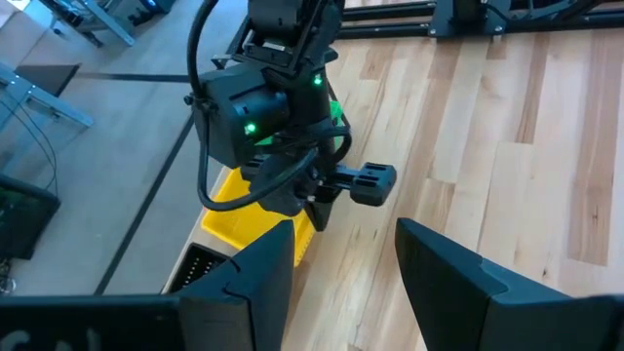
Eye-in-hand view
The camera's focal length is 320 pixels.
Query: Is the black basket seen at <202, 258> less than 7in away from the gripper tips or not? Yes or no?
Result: No.
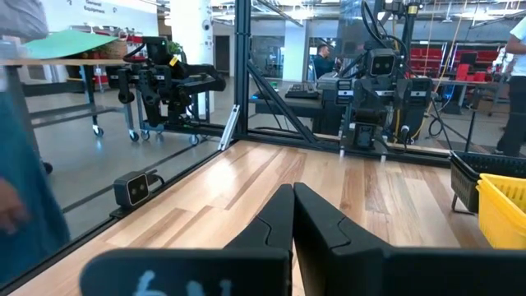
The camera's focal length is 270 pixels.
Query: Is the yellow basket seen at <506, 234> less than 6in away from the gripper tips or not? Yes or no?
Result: No.
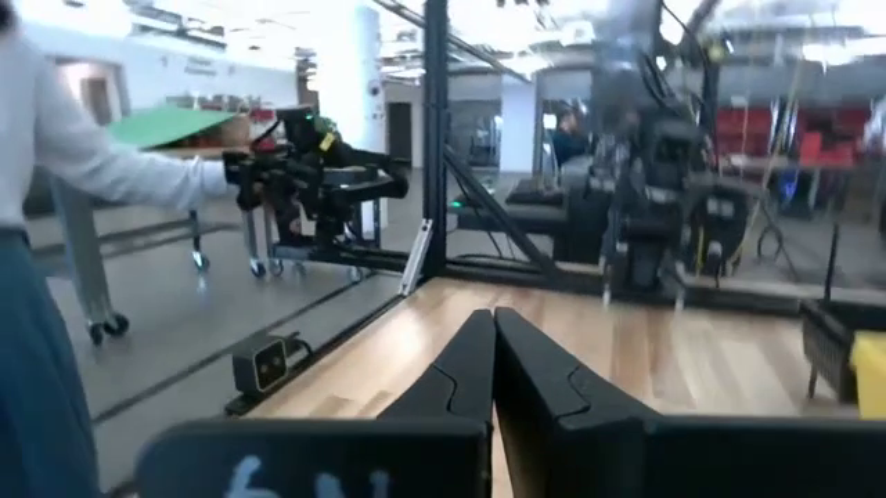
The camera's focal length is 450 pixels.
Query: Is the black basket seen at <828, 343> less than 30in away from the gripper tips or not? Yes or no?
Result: Yes.
